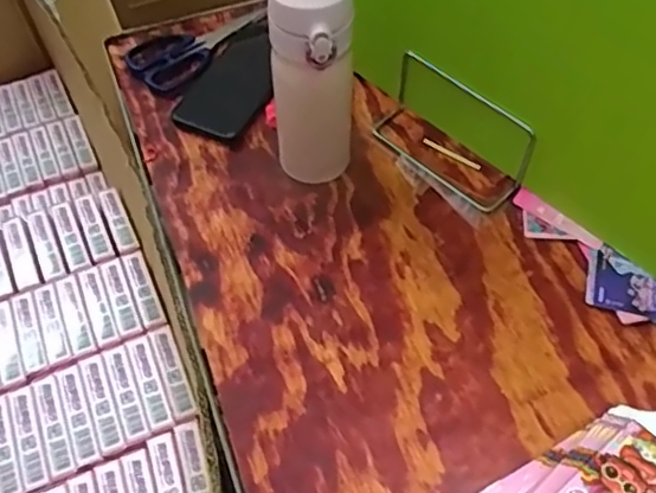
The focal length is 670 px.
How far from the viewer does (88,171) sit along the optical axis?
0.80 meters

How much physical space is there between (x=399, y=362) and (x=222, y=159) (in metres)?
0.27

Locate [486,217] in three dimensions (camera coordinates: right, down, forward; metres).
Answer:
(0.144, -0.026, 0.612)

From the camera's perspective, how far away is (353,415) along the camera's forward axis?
0.51 meters

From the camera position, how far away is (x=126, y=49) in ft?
2.38

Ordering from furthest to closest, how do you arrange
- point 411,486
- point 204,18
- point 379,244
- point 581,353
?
point 204,18
point 379,244
point 581,353
point 411,486

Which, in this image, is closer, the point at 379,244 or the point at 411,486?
the point at 411,486

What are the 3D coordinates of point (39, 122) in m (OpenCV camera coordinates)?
(-0.358, -0.154, 0.834)

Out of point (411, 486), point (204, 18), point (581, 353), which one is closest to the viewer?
point (411, 486)

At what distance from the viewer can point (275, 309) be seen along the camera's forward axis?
0.56 metres

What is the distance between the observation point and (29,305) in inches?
25.15

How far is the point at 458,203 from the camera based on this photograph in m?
0.62

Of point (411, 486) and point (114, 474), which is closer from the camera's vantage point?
point (411, 486)

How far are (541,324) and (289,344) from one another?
20.7 centimetres

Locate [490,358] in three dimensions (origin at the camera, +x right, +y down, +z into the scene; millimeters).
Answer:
(130, 89, 535)

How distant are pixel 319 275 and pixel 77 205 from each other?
288mm

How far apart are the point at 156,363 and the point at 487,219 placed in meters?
0.32

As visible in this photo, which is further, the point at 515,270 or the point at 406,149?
the point at 406,149

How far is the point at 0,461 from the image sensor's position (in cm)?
54.7

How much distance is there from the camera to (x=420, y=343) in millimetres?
545

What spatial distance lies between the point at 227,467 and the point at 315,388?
3.46 inches

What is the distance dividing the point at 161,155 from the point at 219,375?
24.2cm

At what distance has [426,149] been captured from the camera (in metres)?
0.66
